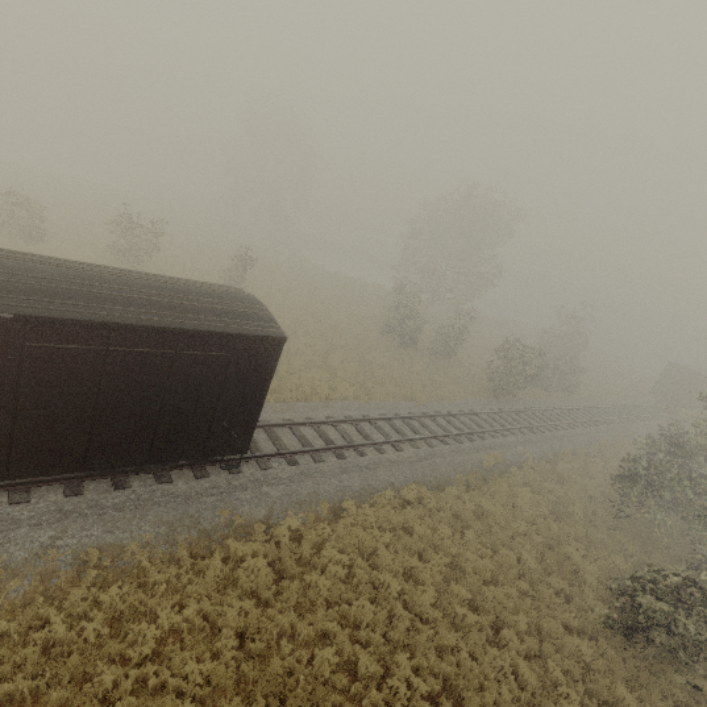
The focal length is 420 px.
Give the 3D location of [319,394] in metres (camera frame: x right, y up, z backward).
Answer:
(-1.66, -1.90, -20.05)

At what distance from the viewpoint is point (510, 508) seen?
17535 millimetres

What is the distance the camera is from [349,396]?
20873 millimetres

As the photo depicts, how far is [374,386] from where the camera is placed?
75.5 ft

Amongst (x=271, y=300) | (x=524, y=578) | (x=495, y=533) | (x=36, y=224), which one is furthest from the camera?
(x=271, y=300)

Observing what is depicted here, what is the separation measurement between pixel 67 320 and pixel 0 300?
1031 millimetres

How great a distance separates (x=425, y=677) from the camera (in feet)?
32.2

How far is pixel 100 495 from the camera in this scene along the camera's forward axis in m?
10.1

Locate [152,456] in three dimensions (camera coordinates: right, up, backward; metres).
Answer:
(-4.82, -2.43, -9.95)

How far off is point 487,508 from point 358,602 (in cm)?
798

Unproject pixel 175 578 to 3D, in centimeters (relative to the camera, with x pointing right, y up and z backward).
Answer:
(-396, -498, -942)

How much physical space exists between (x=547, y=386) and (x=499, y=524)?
70.8 feet

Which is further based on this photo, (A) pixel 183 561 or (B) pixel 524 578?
(B) pixel 524 578

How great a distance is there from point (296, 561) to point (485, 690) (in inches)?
205

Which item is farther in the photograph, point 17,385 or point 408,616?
point 408,616

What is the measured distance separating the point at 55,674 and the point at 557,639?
484 inches

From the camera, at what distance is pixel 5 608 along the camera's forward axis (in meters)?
7.83

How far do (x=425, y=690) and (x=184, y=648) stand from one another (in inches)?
203

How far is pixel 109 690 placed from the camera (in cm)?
714

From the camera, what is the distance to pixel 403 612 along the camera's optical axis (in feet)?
34.9

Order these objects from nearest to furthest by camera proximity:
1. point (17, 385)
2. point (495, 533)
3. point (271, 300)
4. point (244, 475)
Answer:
point (17, 385)
point (244, 475)
point (495, 533)
point (271, 300)

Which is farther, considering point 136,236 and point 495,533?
point 136,236
